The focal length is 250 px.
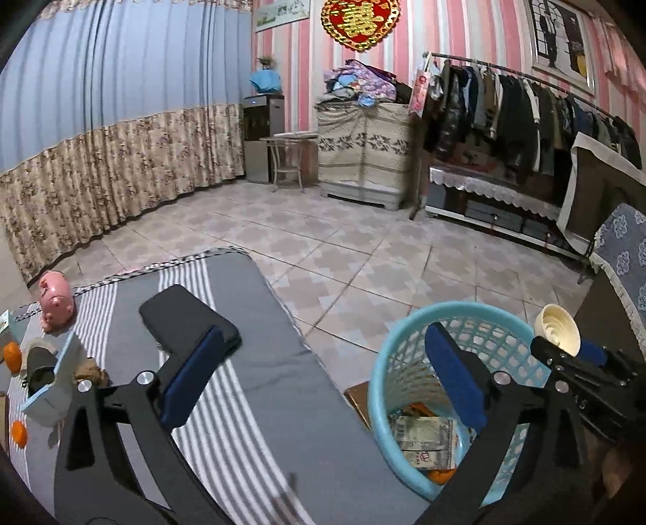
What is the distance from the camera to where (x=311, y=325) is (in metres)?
0.93

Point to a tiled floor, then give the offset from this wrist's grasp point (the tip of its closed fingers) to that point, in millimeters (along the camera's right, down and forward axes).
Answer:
[363,259], offset (223, -24, 1223)

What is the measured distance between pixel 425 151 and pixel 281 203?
132.7 centimetres

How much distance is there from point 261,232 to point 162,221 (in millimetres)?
1029

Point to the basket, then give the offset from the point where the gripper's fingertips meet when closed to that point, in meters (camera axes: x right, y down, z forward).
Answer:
[388,355], offset (0.063, 0.061, 0.093)

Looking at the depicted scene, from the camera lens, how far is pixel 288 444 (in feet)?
0.54

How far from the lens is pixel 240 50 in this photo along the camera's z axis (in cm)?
211.6

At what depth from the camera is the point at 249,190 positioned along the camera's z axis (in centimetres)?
251.1

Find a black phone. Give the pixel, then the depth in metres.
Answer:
(190, 323), 0.260 metres

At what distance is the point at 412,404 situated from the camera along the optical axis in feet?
1.20

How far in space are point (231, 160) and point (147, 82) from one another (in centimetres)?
143.9

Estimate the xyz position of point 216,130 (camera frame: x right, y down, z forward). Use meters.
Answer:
(-1.201, -1.420, 2.363)

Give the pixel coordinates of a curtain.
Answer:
[101,121]

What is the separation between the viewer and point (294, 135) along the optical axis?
6.725 ft

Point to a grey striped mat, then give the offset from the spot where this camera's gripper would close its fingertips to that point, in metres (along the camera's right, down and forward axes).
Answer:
(259, 388), offset (-0.062, 0.093, 0.083)

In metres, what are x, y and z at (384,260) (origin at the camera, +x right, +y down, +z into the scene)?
(0.335, 0.019, 1.337)

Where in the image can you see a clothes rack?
[525, 117]

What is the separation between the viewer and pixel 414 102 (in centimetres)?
144.5

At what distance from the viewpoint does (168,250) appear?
4.668ft

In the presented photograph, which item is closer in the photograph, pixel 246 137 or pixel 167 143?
pixel 167 143

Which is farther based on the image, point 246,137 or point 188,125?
point 246,137

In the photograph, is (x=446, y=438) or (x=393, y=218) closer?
(x=446, y=438)

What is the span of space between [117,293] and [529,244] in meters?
2.43
